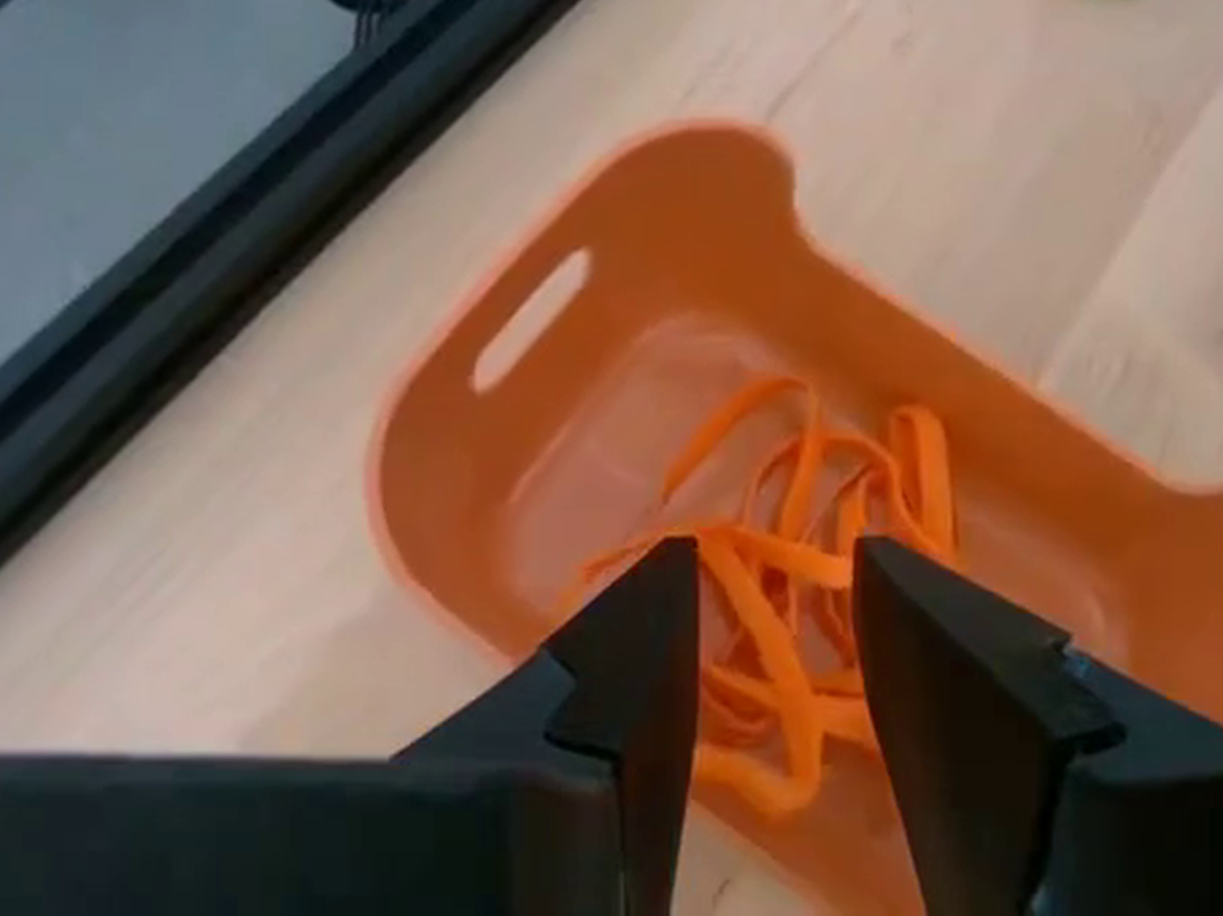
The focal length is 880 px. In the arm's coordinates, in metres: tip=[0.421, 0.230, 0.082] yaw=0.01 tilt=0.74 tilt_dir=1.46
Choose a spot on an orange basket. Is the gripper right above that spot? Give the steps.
Orange basket: at (1205, 587)
Going straight down, the gripper lands at: (713, 667)
Error right in the image ~ 0.095 m
Error up in the image ~ 0.013 m
Image right, in the arm's axes = (cos(yaw), sin(yaw)) = (cos(0.01), sin(0.01)) = (1.000, 0.010)
Image up, in the arm's axes = (-sin(yaw), cos(yaw)) = (-0.010, 1.000)
Move = error right * image right + error up * image up = 0.095 * (1.000, 0.010) + 0.013 * (-0.010, 1.000) = (0.095, 0.014) m
Target = tip + move = (0.421, 0.230) + (0.095, 0.014) = (0.516, 0.244) m
Distance to move = sqrt(0.095**2 + 0.014**2) = 0.096 m
Lined up (within 0.02 m)? 0.096 >= 0.02, so no
